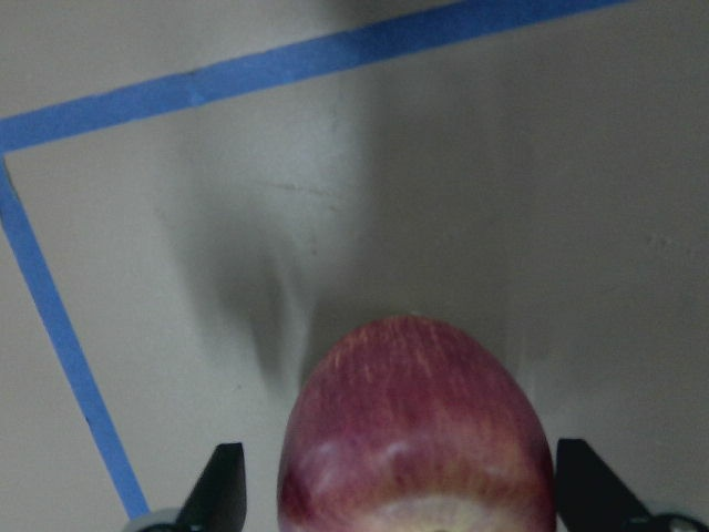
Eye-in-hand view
(1) need to line up on the apple, how much each way
Solution: Right 1 millimetre and up 24 millimetres
